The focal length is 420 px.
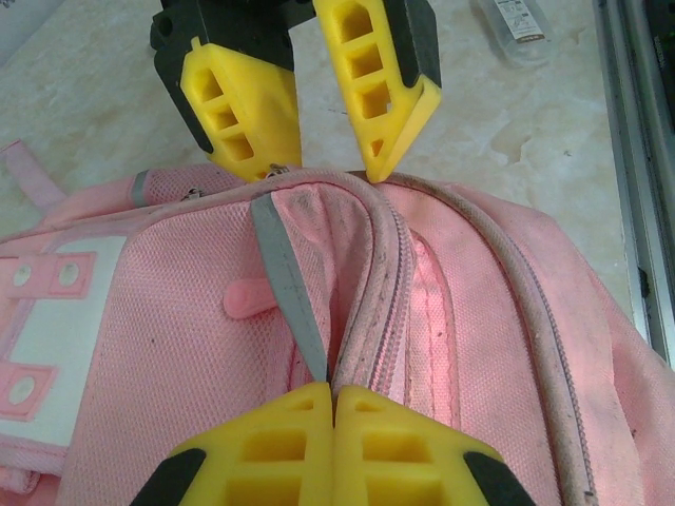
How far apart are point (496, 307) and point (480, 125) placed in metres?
0.266

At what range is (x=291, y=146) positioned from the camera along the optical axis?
17.1 cm

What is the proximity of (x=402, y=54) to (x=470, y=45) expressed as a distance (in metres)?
0.341

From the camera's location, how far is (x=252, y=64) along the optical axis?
0.155 metres

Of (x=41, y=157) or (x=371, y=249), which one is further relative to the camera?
(x=41, y=157)

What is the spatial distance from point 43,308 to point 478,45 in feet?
1.373

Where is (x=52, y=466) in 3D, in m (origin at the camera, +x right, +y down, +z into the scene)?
(-0.113, 0.085, 0.167)

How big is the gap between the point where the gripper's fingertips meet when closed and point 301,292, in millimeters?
33

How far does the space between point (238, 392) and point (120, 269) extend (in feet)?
0.264

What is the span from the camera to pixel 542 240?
0.148 m

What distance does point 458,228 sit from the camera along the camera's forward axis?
5.51 inches

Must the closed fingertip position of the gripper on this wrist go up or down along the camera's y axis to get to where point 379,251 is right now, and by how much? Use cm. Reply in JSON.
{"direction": "up", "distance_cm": 3.6}

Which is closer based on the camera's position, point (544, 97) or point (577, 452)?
point (577, 452)

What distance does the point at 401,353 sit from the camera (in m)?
0.102

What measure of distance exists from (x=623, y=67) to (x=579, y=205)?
16.5 centimetres

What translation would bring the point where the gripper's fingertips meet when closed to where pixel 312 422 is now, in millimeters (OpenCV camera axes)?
(-4, -5, -20)

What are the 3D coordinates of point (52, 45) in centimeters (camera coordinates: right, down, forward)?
(-37.4, -28.3, 55.1)

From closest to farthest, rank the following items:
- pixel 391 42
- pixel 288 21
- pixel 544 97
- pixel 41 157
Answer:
pixel 391 42 → pixel 288 21 → pixel 544 97 → pixel 41 157

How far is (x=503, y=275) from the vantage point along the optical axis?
0.421 feet

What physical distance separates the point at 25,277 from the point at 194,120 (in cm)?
14.9

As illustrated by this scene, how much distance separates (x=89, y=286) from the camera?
0.686ft

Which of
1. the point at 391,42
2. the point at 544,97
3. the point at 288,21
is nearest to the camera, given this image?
the point at 391,42

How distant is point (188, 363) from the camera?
0.473ft

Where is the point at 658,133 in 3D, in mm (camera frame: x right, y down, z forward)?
(251, -94, 313)

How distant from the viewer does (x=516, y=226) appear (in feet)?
0.484

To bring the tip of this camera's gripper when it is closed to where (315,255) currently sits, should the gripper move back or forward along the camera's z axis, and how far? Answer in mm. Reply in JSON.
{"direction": "forward", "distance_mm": 30}
